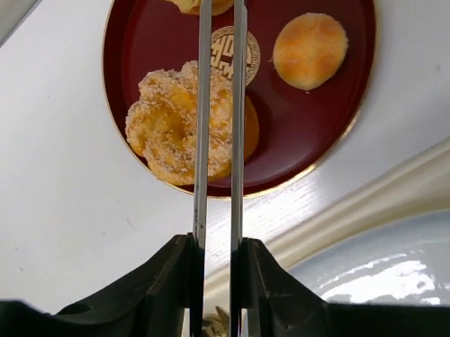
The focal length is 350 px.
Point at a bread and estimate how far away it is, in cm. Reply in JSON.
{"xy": [310, 50], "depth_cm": 31.6}
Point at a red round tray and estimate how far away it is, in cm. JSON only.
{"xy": [301, 132], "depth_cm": 36.2}
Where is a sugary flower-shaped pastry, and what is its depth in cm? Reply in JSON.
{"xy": [167, 122], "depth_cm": 34.5}
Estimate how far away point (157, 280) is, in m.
0.10
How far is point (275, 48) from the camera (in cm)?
33.5
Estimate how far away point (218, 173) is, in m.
0.33
